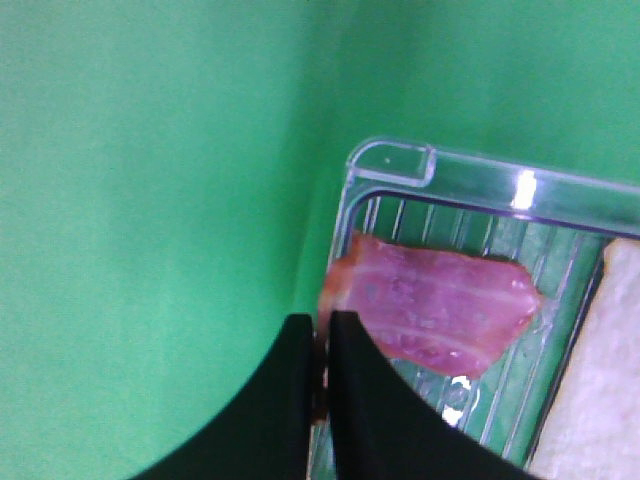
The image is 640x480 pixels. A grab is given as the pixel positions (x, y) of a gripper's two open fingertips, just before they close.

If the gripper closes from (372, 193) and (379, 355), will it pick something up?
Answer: No

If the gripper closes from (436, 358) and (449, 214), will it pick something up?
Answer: No

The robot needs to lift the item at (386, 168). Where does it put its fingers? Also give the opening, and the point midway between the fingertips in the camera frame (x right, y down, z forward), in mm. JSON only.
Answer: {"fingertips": [[371, 206], [375, 104]], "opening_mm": 32, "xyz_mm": [18, -19, 156]}

